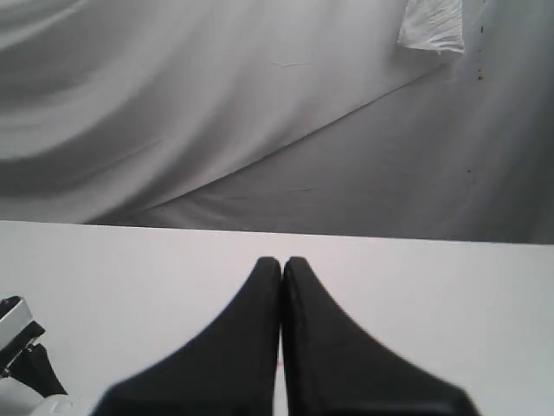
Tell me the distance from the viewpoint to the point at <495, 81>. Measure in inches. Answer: 40.5
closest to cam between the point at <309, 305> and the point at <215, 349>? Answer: point at <215, 349>
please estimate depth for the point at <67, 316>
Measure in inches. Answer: 25.5
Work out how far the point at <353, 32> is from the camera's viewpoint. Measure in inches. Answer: 41.5
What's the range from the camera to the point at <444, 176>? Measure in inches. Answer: 45.3
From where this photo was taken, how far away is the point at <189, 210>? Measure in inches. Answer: 55.1
